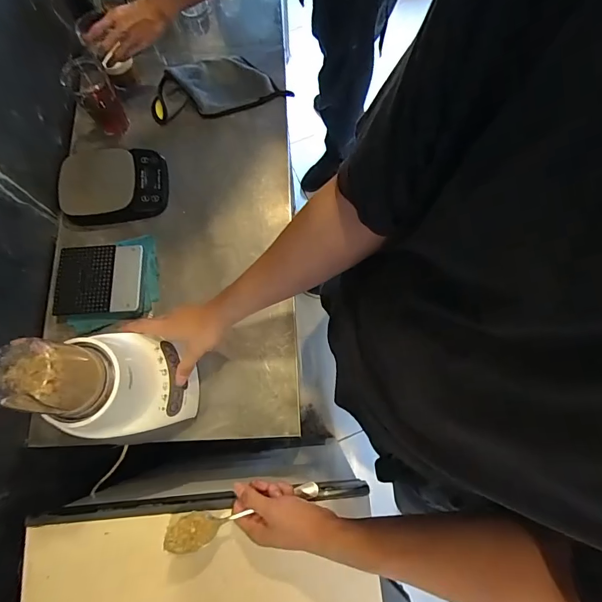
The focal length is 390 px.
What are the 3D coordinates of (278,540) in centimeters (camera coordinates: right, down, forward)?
(-2.7, 28.9, 47.0)

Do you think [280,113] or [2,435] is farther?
[280,113]

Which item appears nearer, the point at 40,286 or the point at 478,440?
the point at 478,440

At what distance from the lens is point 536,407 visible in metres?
0.224

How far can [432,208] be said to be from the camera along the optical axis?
27.4 centimetres

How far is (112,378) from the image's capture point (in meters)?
0.499

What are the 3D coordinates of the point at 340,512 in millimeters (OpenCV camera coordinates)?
(52, 280, 515)

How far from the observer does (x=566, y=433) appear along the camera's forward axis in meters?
0.210

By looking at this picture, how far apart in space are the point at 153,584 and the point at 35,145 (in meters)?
0.742

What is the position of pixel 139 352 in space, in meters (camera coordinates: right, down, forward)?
(-0.235, 0.075, 0.567)

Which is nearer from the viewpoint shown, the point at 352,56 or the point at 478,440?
the point at 478,440

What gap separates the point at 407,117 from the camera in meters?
0.266

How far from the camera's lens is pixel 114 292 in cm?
69.7

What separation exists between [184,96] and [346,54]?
0.461 metres

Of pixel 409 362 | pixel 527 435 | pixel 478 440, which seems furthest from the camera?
pixel 409 362

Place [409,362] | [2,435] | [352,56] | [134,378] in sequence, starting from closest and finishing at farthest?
1. [409,362]
2. [134,378]
3. [2,435]
4. [352,56]

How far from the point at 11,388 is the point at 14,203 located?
0.408 metres

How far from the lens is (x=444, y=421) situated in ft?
0.981

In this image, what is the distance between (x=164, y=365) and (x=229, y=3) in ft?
2.856

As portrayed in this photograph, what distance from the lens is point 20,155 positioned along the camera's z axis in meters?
0.664

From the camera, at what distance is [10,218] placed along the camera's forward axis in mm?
638

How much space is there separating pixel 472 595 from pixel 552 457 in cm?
20.1

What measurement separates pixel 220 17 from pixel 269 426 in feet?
3.137
